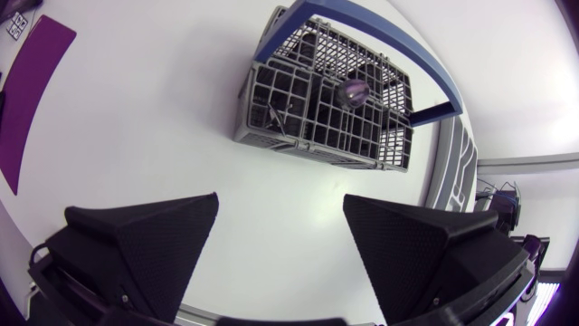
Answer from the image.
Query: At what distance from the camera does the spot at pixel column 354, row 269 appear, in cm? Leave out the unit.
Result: 33.4
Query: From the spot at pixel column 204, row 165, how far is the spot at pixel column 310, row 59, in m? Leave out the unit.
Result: 0.190
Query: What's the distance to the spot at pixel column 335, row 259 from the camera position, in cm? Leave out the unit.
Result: 32.1
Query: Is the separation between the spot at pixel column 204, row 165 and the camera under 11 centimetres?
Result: no
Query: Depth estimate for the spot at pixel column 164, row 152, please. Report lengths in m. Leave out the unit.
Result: 0.247
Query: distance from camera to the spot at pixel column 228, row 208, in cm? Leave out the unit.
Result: 27.1
